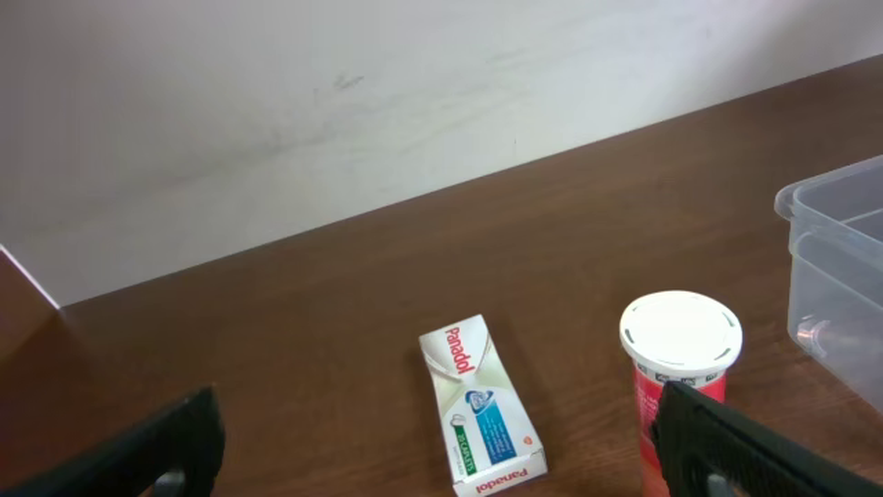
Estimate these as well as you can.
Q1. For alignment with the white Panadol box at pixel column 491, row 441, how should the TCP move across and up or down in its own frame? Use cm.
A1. I'd say 2.7 cm right and 13.2 cm down.

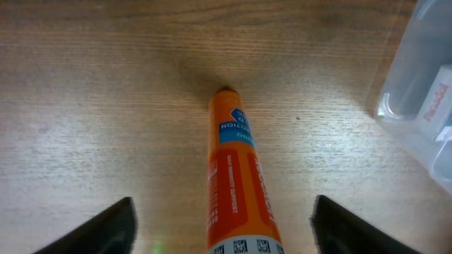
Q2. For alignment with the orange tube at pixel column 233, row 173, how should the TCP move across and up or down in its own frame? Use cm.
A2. I'd say 0.4 cm right and 1.1 cm up.

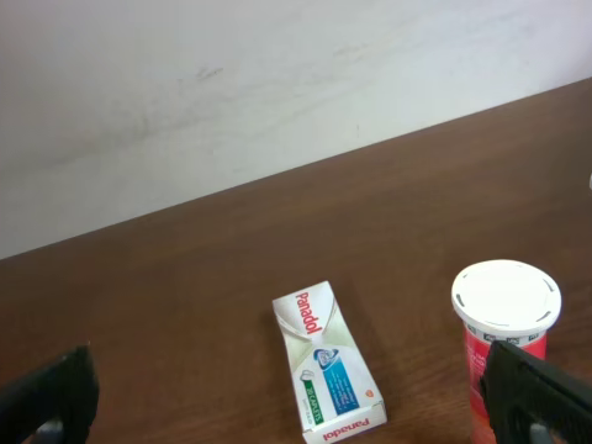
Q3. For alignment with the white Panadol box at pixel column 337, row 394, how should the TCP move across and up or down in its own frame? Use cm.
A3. I'd say 2.7 cm right and 13.2 cm down.

